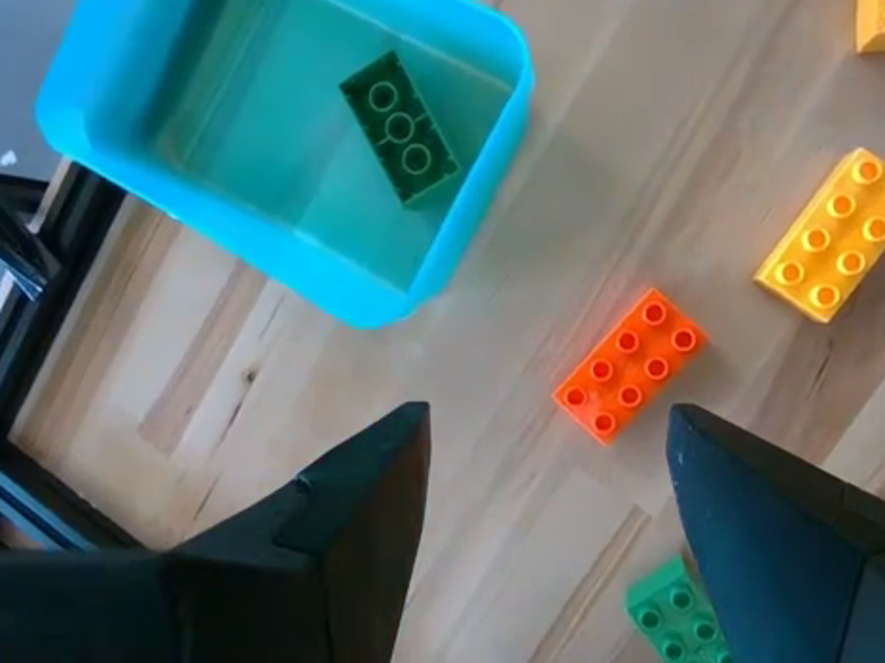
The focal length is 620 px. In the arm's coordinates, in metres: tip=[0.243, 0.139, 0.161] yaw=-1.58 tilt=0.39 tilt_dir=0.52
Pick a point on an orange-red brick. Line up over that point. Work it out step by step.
Orange-red brick: pixel (630, 366)
Where the gripper would land: (605, 367)
Offset right in the image: about 0.010 m
Offset up in the image: about 0.000 m
Image right, in the arm's axes = (cos(yaw), sin(yaw)) = (cos(-1.58), sin(-1.58)) = (-0.009, -1.000)
Image up, in the arm's axes = (-sin(yaw), cos(yaw)) = (1.000, -0.009)
Move = offset right * image right + offset up * image up = 0.010 * (-0.009, -1.000) + 0.000 * (1.000, -0.009) = (0.000, -0.010) m
New position = tip + move = (0.243, 0.139) + (0.000, -0.010) = (0.243, 0.129) m
Distance to move = sqrt(0.000^2 + (-0.010)^2) = 0.010 m
Already lined up (within 0.02 m)? 0.010 < 0.02, so yes
